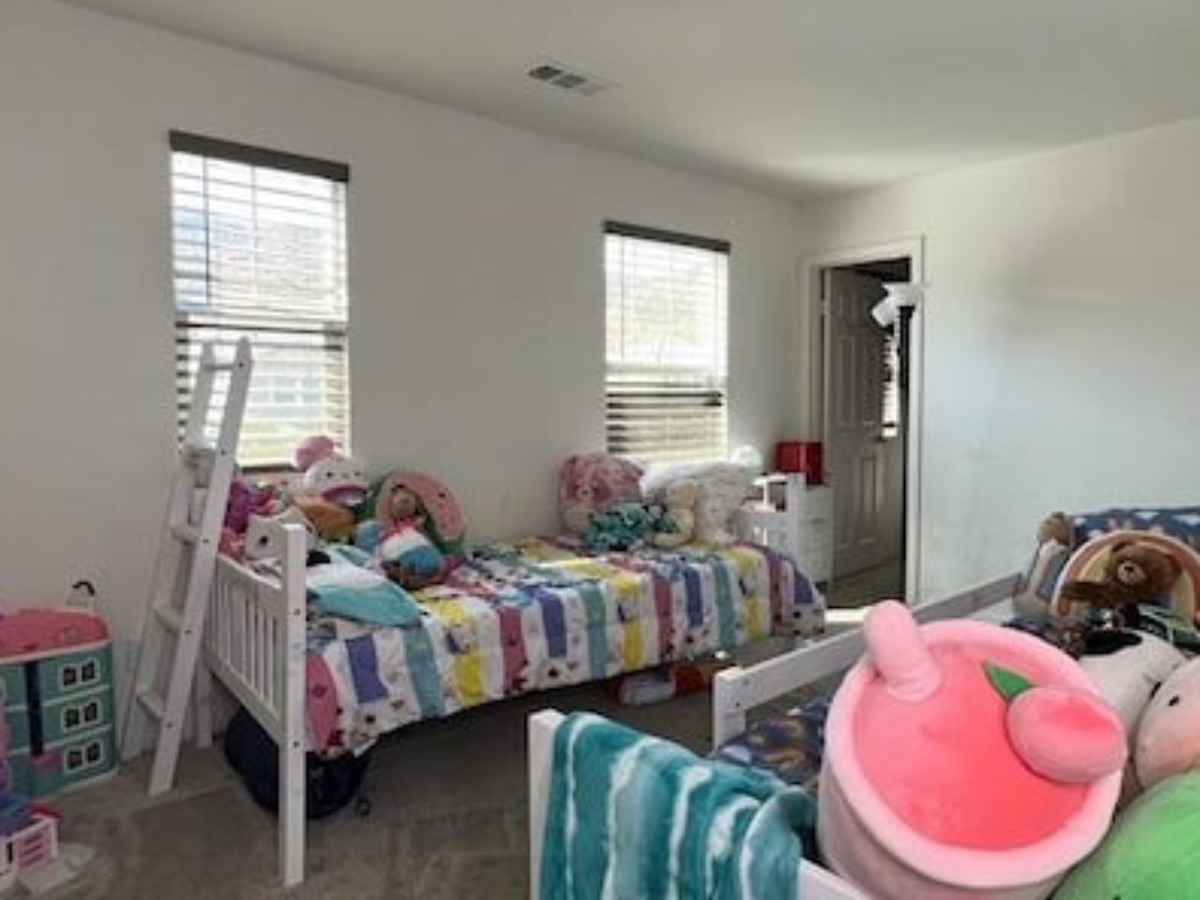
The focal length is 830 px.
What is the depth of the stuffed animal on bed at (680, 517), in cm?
340.4
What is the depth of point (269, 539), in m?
2.350
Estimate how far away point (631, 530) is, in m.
3.320
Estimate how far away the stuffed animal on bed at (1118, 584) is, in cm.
213.3
